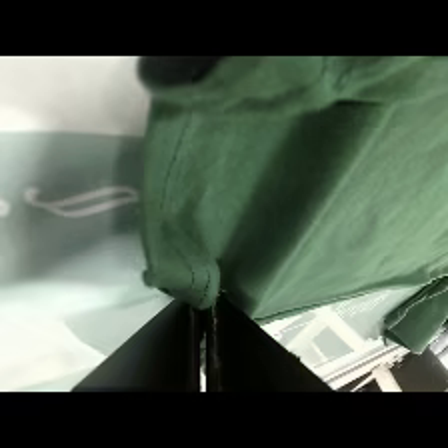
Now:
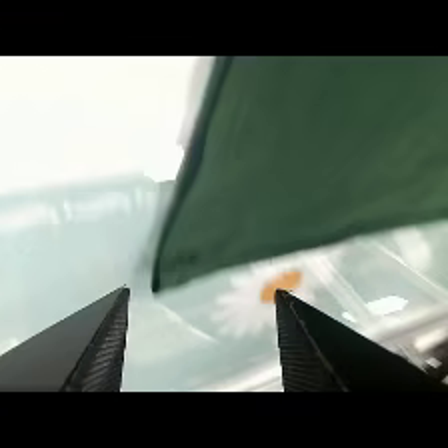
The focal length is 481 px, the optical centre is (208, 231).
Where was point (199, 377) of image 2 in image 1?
out of view
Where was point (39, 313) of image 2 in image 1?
out of view
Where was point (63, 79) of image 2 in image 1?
out of view
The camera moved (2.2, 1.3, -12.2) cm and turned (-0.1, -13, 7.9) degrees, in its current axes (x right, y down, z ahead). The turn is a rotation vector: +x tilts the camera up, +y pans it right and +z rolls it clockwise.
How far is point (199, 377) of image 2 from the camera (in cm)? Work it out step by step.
Same point in image 1: out of view, so can't triangulate
Depth ≈ 41.8 cm
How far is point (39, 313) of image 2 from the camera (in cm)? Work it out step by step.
Same point in image 1: out of view, so can't triangulate
Depth ≈ 26.1 cm
